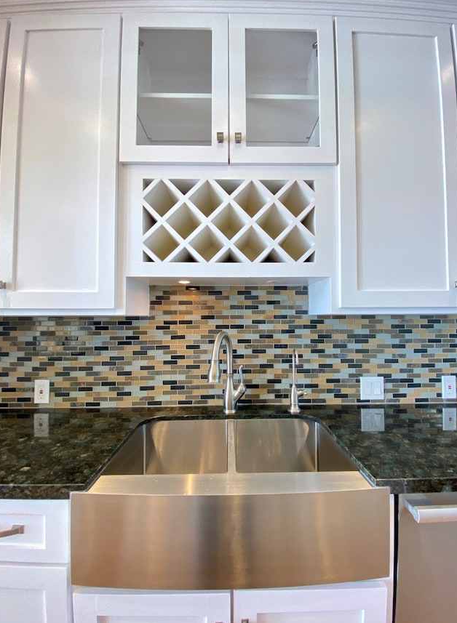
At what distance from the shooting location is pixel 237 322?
1345mm

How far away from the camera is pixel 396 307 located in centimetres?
105

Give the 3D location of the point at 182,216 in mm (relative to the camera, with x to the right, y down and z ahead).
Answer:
(-174, -356, 1115)

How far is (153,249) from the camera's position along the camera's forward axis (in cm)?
110

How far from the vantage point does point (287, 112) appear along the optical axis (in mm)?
1114

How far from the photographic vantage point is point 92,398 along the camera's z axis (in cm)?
132

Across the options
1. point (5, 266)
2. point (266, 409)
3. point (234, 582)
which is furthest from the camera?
point (266, 409)

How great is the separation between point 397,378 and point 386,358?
103 mm

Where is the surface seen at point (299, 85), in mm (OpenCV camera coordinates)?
(274, -876, 1147)

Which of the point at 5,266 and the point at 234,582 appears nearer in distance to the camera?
the point at 234,582

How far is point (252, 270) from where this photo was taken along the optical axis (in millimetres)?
1035

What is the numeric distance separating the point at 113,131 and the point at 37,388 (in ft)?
3.58

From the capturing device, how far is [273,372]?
1.35 metres

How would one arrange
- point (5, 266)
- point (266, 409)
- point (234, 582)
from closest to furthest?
point (234, 582)
point (5, 266)
point (266, 409)

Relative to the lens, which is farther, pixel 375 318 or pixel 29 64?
pixel 375 318

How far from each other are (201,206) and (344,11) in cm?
84

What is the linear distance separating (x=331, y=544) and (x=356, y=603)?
0.16 metres

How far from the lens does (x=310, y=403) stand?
4.42ft

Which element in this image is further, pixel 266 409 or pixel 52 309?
pixel 266 409

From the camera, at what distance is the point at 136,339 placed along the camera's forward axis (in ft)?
4.37

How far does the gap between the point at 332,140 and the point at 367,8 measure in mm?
502

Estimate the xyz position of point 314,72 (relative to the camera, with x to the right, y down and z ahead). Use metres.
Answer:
(0.32, -0.88, 1.09)

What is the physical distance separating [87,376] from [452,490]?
4.33 feet
